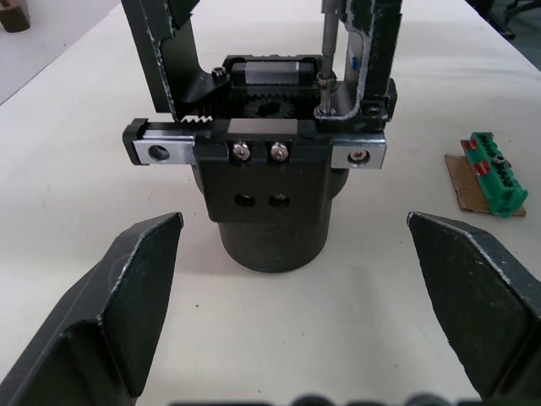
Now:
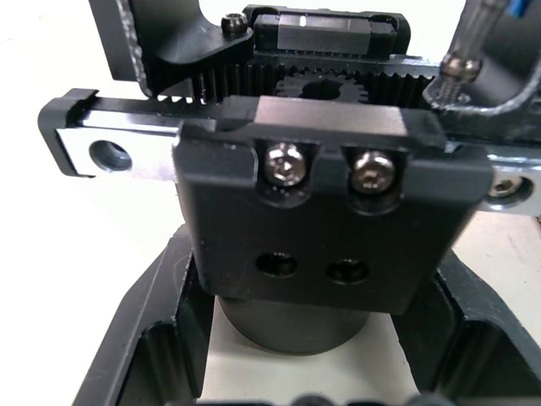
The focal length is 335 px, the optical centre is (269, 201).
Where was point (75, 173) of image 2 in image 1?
[140, 163]
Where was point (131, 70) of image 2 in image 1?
[167, 106]
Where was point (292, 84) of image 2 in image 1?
[252, 106]
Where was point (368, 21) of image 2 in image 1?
[299, 63]
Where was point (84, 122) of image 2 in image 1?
[145, 136]
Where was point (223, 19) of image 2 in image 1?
[212, 72]
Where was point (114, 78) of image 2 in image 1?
[157, 111]
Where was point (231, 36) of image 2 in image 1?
[217, 81]
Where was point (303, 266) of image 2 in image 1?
[260, 201]
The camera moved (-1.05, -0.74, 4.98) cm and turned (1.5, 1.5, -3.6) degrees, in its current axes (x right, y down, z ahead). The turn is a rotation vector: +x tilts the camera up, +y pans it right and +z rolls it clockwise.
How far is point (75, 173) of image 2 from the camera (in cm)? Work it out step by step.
Match in image 1: (140, 163)
Lens distortion: small
With the camera's turn undone = (140, 163) rotated by (-1.5, -1.5, 3.6) degrees = (133, 163)
Disparity in x = 133 - 75 = 58 px
Pixels from centre = 133 - 269 = -136 px
Depth = (focal length × move right - pixels from centre × move ahead) / disparity = (335 × (-1.05) - (-136) × 4.98) / 58 = (-351.75 - (-677.28)) / 58 = 325.53 / 58 = 5.6 cm
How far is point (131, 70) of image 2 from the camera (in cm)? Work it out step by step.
Match in image 1: (167, 106)
Lens distortion: small
With the camera's turn undone = (167, 106) rotated by (-1.5, -1.5, 3.6) degrees = (164, 108)
Disparity in y = 108 - 70 = 38 px
Pixels from centre = 108 - 201 = -93 px
Depth = (focal length × move down - pixels from centre × move ahead) / disparity = (335 × (-0.74) - (-93) × 4.98) / 38 = (-247.9 - (-463.14)) / 38 = 215.24 / 38 = 5.7 cm
